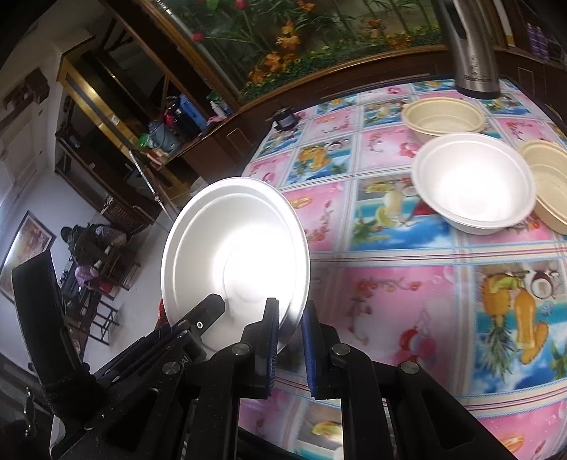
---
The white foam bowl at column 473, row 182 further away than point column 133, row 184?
no
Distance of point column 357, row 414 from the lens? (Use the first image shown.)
4.3 centimetres
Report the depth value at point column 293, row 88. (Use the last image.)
116.2 centimetres
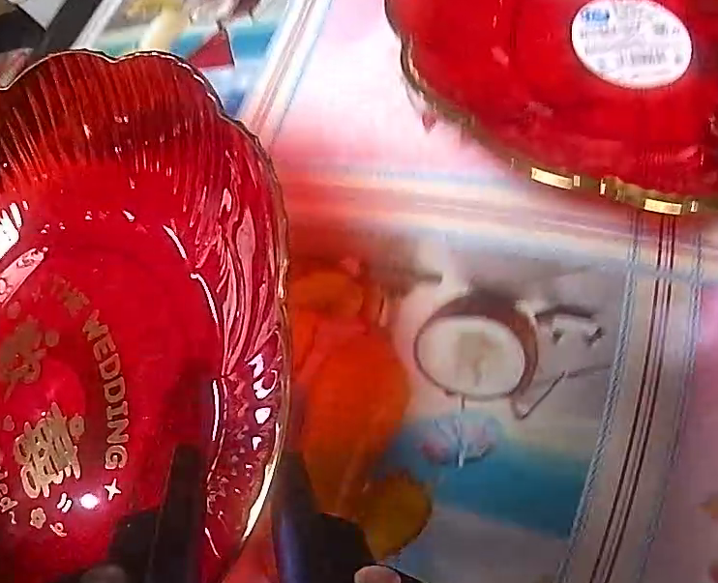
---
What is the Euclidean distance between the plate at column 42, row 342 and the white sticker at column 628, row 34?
22.6 centimetres
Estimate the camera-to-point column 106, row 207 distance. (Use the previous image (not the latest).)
328.9 centimetres
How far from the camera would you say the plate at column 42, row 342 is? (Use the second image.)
17.6 centimetres
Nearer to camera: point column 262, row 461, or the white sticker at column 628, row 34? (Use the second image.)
point column 262, row 461
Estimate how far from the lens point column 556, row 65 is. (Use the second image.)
17.8 centimetres
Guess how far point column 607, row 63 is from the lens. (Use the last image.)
17.6 centimetres
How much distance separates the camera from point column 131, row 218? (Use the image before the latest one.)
333.7 centimetres
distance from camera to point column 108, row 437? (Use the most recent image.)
15.7 centimetres
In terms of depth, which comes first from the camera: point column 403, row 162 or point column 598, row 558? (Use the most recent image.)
point column 598, row 558
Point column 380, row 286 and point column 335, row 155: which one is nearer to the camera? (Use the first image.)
point column 380, row 286
